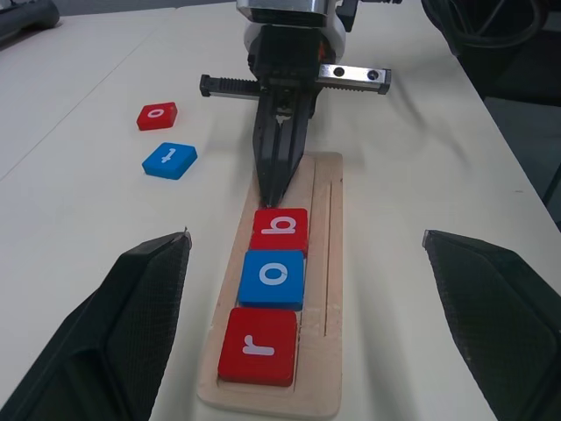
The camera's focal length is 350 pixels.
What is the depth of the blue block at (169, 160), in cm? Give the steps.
Real span ~ 3.2 cm
Edge pixels: (148, 157), (191, 163)
Apparent span = sqrt((191 - 148)**2 + (163 - 157)**2) = 43 px
Depth = focal length * real span / apparent span = 350 * 3.2 / 43 = 26.0 cm
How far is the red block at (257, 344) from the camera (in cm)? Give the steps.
Real span ~ 2.9 cm
Edge pixels: (254, 383), (261, 309)
Apparent span = sqrt((261 - 254)**2 + (383 - 309)**2) = 74 px
Depth = focal length * real span / apparent span = 350 * 2.9 / 74 = 13.7 cm
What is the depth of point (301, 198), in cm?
20.5
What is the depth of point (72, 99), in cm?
35.2
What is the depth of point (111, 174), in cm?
25.2
